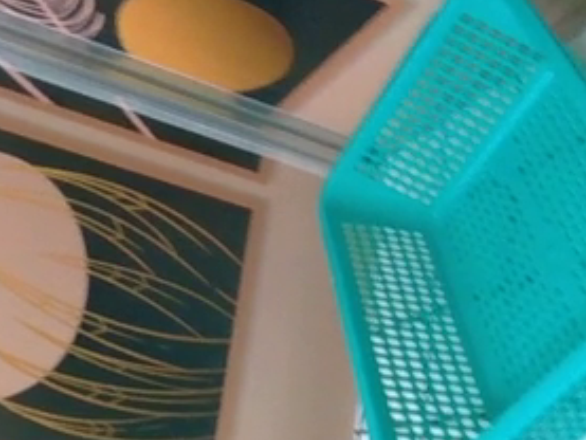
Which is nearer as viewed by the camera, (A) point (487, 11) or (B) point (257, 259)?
(A) point (487, 11)

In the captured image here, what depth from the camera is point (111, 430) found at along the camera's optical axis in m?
0.784

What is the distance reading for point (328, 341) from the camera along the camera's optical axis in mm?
924

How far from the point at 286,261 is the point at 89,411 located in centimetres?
27.9

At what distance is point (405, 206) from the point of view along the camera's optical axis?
0.789m

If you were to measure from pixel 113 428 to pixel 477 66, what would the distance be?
46.3 centimetres

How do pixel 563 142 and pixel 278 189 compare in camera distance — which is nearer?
pixel 563 142

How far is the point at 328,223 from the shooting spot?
763mm

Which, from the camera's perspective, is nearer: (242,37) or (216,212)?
(242,37)

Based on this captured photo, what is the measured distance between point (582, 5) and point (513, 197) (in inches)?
6.58

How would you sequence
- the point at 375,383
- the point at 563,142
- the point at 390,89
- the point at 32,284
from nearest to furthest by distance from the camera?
1. the point at 375,383
2. the point at 563,142
3. the point at 390,89
4. the point at 32,284

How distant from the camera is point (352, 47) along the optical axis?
82.8 centimetres

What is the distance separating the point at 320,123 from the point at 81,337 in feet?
1.196

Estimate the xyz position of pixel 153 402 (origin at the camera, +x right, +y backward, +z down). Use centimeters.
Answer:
(-13.9, -81.2, 18.2)

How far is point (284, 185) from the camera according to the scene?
96.4cm

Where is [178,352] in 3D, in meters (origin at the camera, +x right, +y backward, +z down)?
(-0.117, -0.843, 0.135)

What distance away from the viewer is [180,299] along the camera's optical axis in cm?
86.1

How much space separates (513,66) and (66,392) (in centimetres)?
49.1

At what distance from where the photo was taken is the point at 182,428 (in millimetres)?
819

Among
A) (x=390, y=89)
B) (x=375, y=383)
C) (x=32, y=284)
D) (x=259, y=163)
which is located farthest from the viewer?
(x=259, y=163)

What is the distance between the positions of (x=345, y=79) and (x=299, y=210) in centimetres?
16.4

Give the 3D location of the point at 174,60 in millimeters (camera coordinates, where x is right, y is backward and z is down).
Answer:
(-125, -879, -165)

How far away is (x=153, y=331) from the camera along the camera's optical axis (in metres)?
0.836
